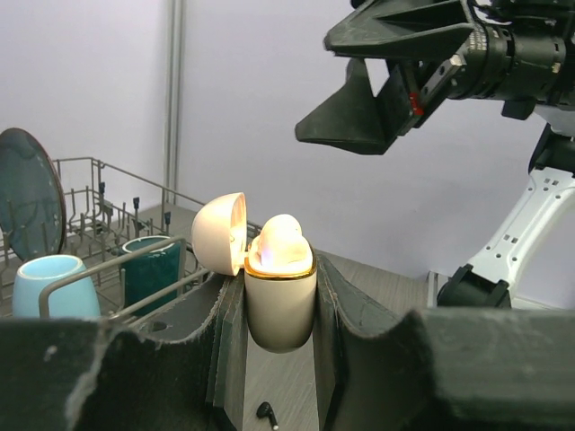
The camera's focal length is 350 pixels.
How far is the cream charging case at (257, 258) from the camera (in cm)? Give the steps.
True span ≈ 5.2 cm
Opposite edges: (216, 199), (310, 333)
Span in the image = √((310 - 216)² + (333 - 199)²) = 164 px
Distance from the camera = focal length × true span / span in the image = 350 × 5.2 / 164 = 11.1 cm
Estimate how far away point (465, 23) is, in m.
0.20
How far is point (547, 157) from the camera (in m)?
0.49
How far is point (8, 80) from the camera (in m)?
0.58
